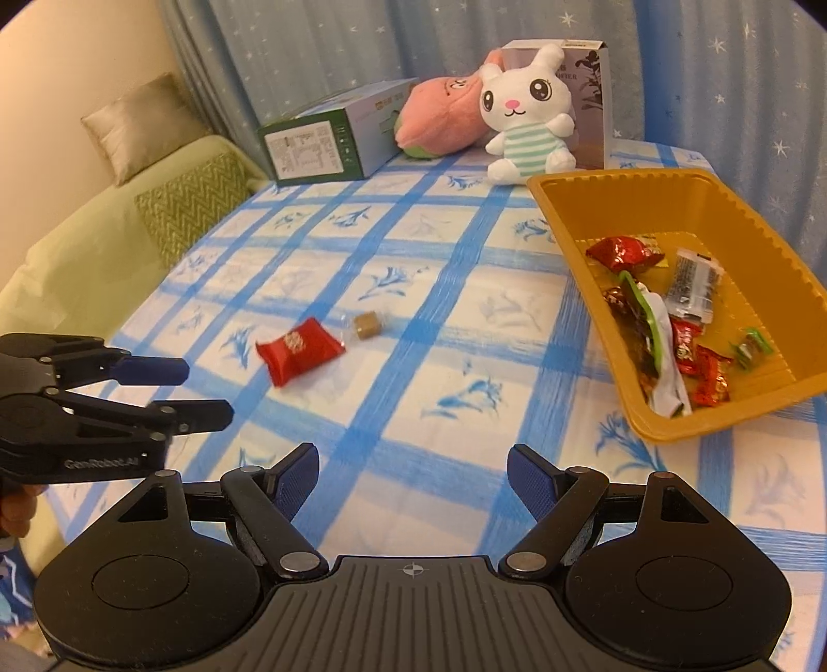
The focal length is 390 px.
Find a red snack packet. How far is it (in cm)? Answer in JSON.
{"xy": [308, 346], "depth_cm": 31.0}
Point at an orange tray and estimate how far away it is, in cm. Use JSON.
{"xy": [710, 229], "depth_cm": 28.9}
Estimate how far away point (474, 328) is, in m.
0.309
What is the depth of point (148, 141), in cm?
103.8
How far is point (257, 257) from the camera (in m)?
0.481
